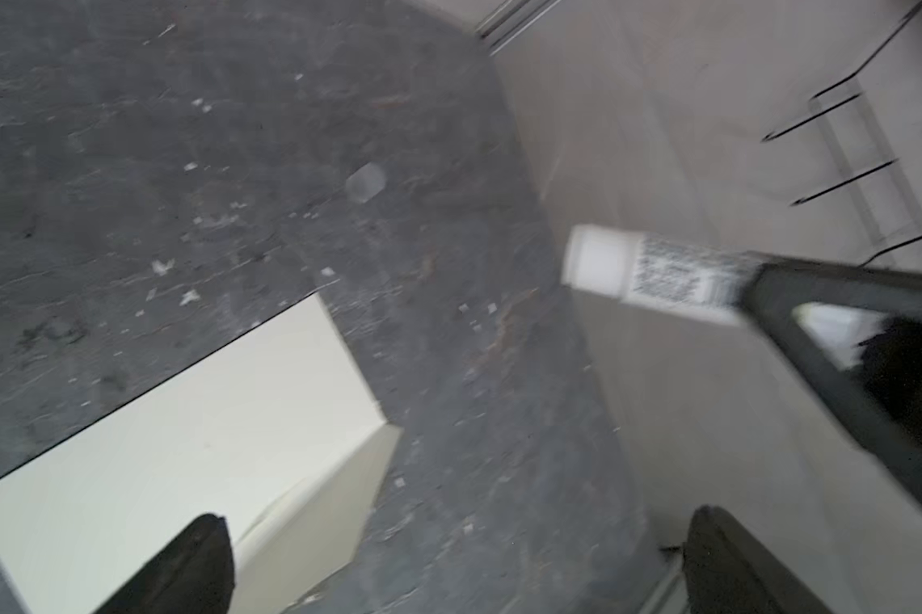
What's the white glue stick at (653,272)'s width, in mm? 23 millimetres
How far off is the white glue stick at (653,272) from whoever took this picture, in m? 0.19 metres
